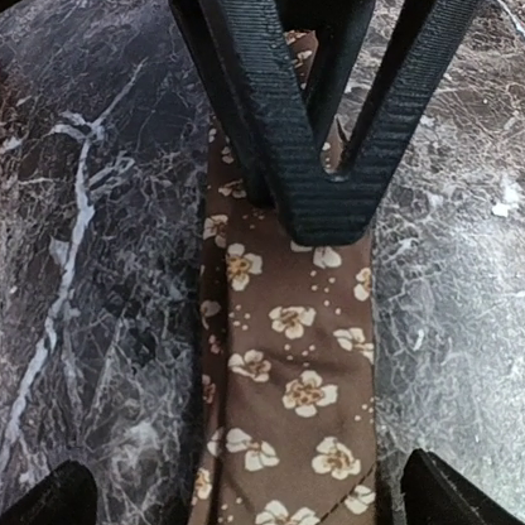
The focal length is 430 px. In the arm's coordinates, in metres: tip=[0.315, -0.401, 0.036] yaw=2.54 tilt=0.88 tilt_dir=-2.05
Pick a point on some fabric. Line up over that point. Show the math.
Fabric: at (285, 477)
Where the gripper would land: (251, 485)
Gap right in the image ≈ 0.009 m
Gap up in the image ≈ 0.001 m
Image right, in the arm's axes = (cos(yaw), sin(yaw)) = (cos(2.54), sin(2.54)) = (-0.824, 0.566)
Image up, in the arm's axes = (-sin(yaw), cos(yaw)) = (-0.566, -0.824)
Move = gap right · image right + gap up · image up = 0.009 · (-0.824, 0.566) + 0.001 · (-0.566, -0.824) = (-0.008, 0.004) m
New position = tip + move = (0.315, -0.401) + (-0.008, 0.004) = (0.307, -0.397) m
Length of the move = √((-0.008)² + 0.004²) = 0.009 m
Lined up before the move (within 0.02 m)? 0.009 < 0.02, so yes
